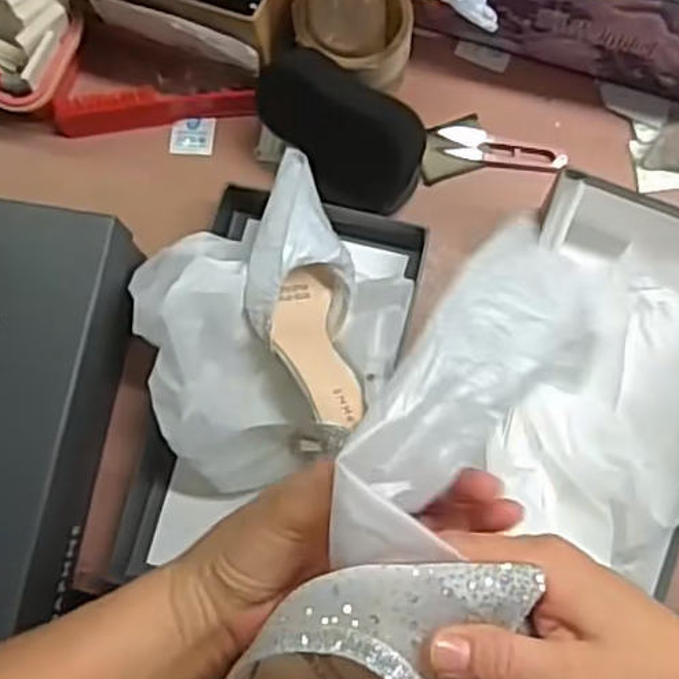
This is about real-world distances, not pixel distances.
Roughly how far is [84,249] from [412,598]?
1.219 feet

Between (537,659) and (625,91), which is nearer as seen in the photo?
(537,659)

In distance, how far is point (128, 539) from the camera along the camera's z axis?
2.073 feet

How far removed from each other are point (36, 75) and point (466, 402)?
467 millimetres

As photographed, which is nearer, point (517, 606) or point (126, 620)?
point (517, 606)

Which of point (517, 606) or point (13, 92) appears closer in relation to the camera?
point (517, 606)

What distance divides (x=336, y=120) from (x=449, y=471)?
35.7 centimetres

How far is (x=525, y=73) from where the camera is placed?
69.0 centimetres

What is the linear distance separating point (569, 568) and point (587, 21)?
1.430 feet

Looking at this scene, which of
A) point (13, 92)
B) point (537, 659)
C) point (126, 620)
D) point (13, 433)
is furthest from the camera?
point (13, 92)

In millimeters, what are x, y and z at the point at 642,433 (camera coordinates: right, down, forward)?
(213, 66, 584)

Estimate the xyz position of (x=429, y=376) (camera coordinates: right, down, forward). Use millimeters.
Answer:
(36, 14, 332)

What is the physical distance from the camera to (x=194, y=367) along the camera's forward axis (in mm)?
575

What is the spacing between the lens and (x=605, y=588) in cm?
32.2

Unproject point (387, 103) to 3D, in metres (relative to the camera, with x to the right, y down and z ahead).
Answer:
(0.036, -0.173, 0.614)

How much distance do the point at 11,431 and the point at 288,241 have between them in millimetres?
219

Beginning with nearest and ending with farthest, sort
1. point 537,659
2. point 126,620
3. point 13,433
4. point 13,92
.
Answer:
1. point 537,659
2. point 126,620
3. point 13,433
4. point 13,92

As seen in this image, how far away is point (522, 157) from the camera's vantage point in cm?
67.0

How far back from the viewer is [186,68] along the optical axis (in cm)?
67.9

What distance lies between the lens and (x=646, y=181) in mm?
666

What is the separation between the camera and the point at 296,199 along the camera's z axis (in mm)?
602

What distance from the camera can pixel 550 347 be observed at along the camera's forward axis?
1.175 ft

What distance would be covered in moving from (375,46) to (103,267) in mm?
259
